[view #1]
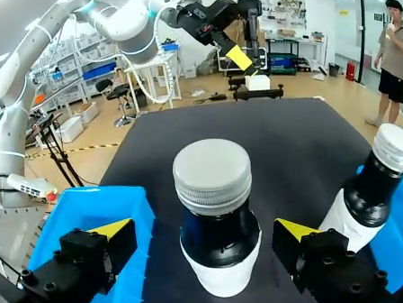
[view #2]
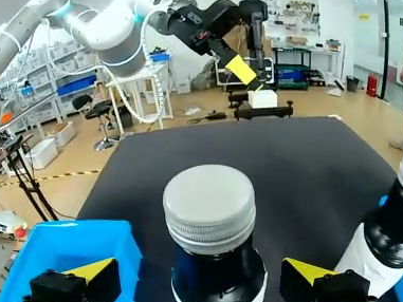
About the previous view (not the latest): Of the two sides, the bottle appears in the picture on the right.
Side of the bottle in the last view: right.
